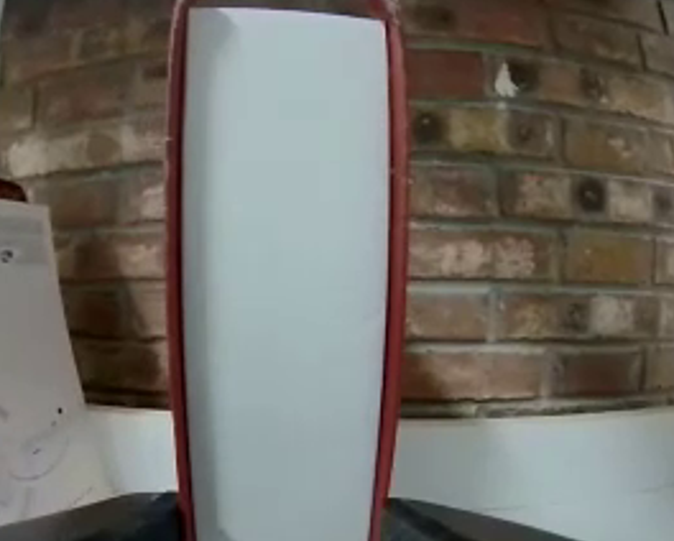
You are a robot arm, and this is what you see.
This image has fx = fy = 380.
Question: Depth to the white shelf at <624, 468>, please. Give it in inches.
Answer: That's 11.9 in.

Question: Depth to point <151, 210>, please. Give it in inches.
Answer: That's 14.1 in.

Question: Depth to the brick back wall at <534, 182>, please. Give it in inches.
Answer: That's 14.5 in.

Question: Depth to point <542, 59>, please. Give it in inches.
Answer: That's 14.3 in.

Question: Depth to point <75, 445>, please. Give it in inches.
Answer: That's 9.8 in.

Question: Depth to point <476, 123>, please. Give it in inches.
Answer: That's 14.4 in.

